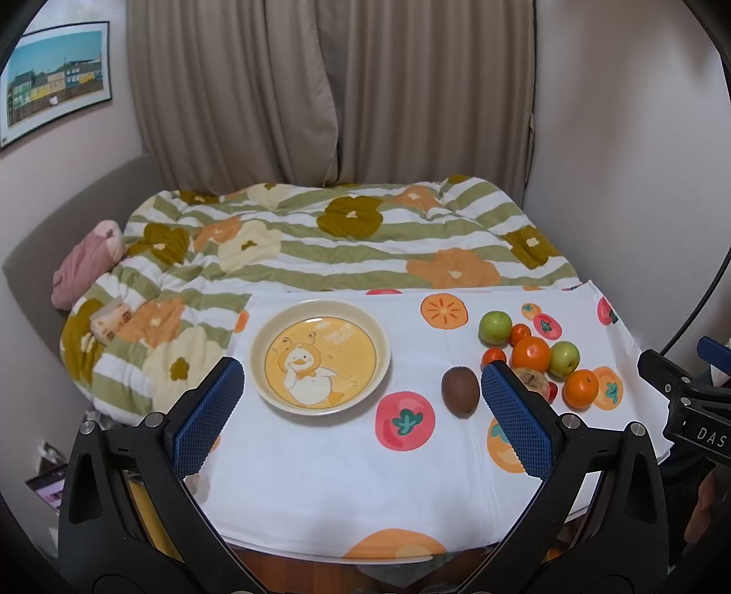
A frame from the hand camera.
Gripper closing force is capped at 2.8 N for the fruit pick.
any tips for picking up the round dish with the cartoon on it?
Grip it by the raised rim and keep it level as you lift.
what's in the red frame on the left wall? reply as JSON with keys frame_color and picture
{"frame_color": "black, not red", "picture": "row of colorful buildings under a blue-green sky"}
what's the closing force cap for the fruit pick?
The closing force is capped at 2.8 N.
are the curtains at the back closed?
yes, pretty much closed
depth of the striped flower quilt at pixel (x=320, y=238)
39.4 inches
